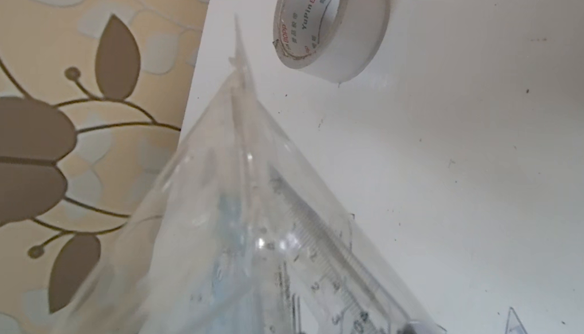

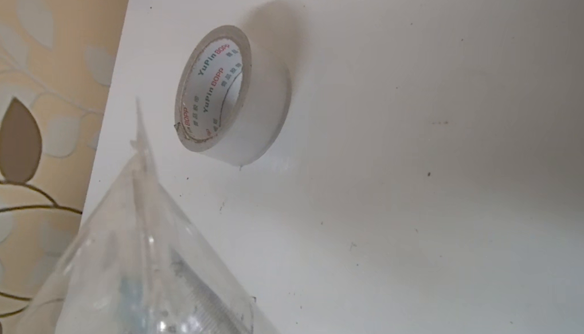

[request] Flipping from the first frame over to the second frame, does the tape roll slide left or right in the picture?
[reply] left
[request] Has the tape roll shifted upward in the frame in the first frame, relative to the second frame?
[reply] yes
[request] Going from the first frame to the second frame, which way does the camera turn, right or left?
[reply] right
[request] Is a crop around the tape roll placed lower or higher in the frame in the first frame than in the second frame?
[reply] higher
